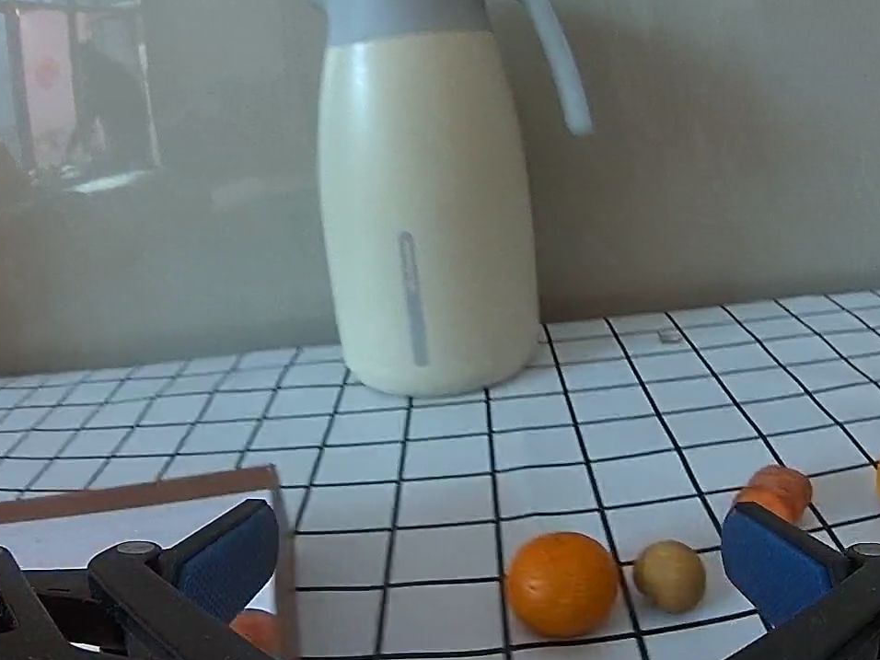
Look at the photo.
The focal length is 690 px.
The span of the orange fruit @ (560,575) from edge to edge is 3.9 cm.
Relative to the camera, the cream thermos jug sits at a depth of 37.0 cm.
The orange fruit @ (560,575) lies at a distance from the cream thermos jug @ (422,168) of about 23.7 cm.
